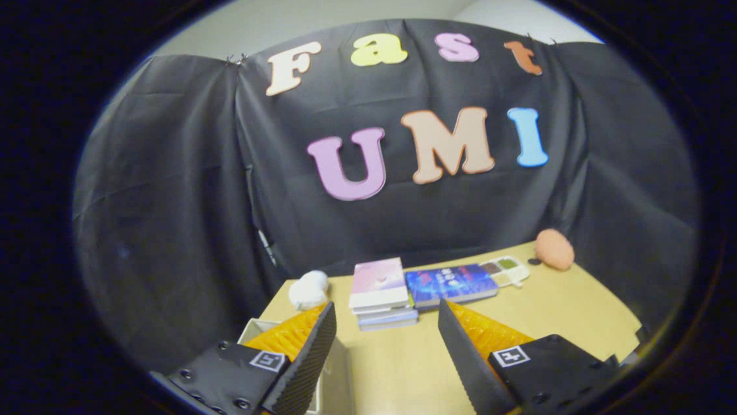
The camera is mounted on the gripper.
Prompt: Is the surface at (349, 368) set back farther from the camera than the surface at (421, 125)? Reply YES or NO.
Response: NO

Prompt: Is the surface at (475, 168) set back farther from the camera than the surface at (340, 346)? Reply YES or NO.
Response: YES

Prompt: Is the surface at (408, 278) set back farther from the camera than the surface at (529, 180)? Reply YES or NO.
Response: NO

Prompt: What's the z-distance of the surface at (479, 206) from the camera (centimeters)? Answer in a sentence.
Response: It's about 82.5 cm away.

